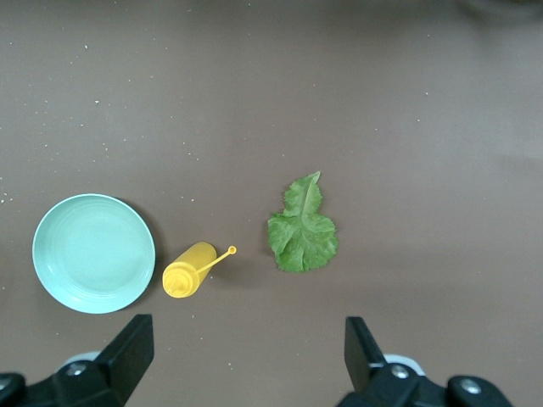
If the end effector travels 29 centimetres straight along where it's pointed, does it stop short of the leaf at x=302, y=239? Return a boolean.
True

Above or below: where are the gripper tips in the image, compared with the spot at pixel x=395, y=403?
Above

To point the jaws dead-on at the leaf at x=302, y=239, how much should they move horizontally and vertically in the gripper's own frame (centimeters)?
right 6.0 / down 3.9

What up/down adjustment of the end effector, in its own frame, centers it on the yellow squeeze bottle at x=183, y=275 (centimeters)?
down 5.4

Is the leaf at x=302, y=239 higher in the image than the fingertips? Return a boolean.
True

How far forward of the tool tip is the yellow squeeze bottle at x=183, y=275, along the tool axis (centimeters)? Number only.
23.4

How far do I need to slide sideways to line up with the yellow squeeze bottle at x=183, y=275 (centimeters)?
left 9.8

